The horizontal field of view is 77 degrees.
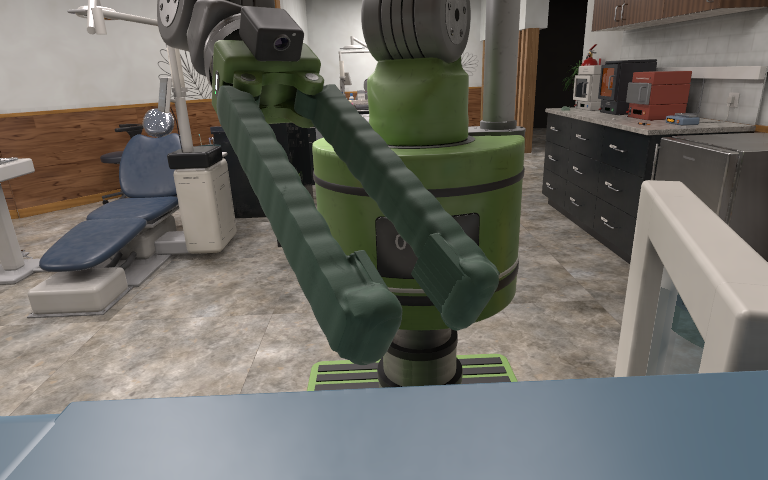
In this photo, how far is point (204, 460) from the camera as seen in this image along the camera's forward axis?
8.7 cm

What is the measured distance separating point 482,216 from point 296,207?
1.546 ft

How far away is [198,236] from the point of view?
11.419ft

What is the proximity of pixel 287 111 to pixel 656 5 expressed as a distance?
363.8cm

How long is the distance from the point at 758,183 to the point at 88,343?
10.873 ft

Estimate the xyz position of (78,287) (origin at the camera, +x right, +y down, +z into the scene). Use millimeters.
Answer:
(-1716, 267, 2721)

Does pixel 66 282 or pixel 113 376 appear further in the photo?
pixel 66 282

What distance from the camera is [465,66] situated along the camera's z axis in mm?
9776

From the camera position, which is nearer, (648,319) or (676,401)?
(676,401)

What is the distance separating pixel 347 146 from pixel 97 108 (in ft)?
19.217

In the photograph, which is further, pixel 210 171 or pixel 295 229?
pixel 210 171

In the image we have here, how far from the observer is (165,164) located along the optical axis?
153.22 inches

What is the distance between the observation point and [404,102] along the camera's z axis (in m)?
0.678

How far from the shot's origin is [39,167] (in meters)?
4.840

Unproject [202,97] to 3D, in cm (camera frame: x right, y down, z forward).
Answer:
(-228.7, -179.6, 610.5)

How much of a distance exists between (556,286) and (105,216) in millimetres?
2997

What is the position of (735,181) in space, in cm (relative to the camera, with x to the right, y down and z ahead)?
(162.1, -27.0, 223.4)

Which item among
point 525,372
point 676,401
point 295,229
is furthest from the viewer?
point 525,372

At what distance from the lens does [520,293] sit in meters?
2.812

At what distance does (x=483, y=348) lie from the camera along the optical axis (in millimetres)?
2274

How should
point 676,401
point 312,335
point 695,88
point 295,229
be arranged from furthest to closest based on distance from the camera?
point 695,88, point 312,335, point 295,229, point 676,401

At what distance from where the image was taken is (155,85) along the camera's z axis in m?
5.616

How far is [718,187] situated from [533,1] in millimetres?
5435
